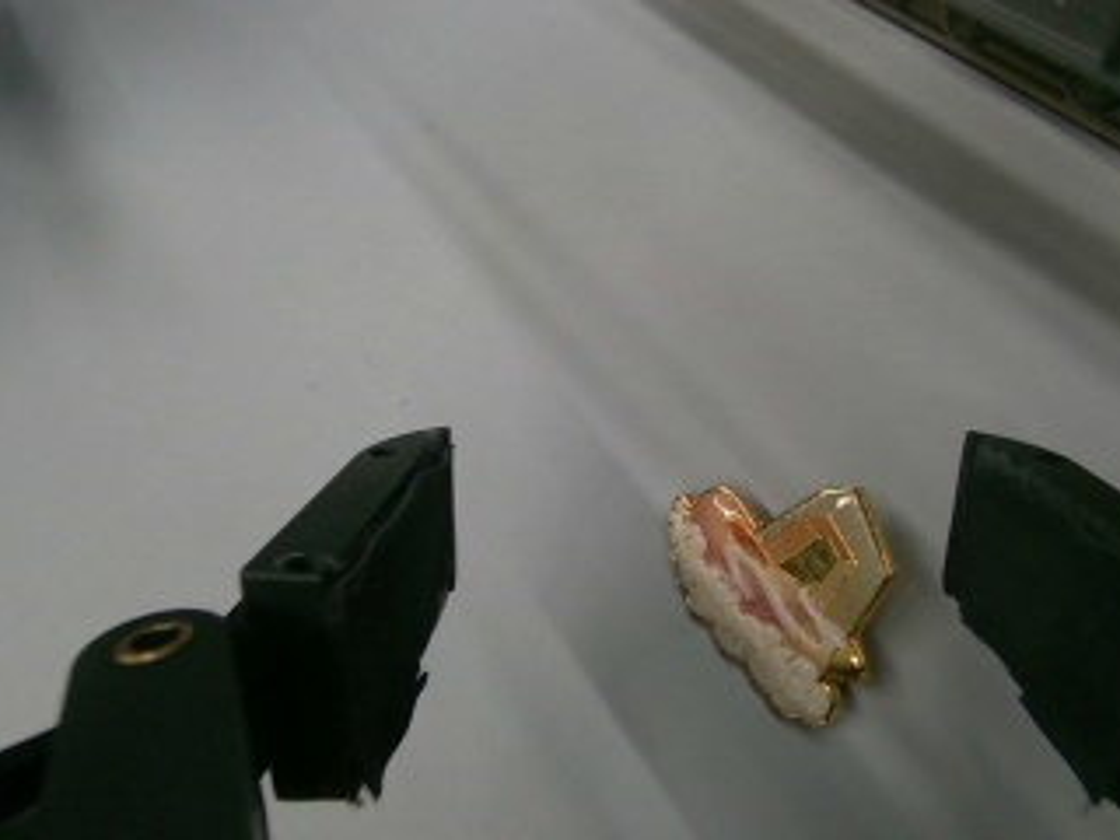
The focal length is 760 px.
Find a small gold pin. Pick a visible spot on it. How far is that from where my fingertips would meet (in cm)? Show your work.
Where the fingertips would meet: pixel (685, 464), depth ≈ 11.2 cm
Small gold pin: pixel (782, 579), depth ≈ 10.9 cm
Forward = object depth - fingertip depth = 10.9 - 11.2 = -0.3 cm
Right of the fingertips ≈ 1.4 cm
Down from the fingertips ≈ 1.6 cm
Straight-line distance = √(forward² + right² + down²) = √((-0.3)² + 1.4² + 1.6²) = 2.1 cm
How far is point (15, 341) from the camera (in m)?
0.186
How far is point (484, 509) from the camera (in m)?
0.135
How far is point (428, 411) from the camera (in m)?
0.147
